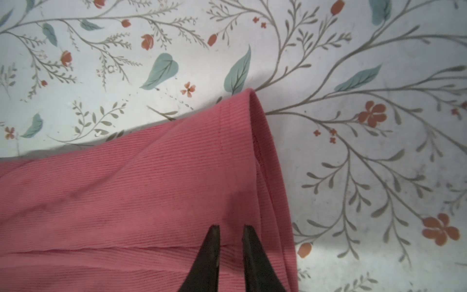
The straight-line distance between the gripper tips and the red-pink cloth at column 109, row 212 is 9.3 centimeters.
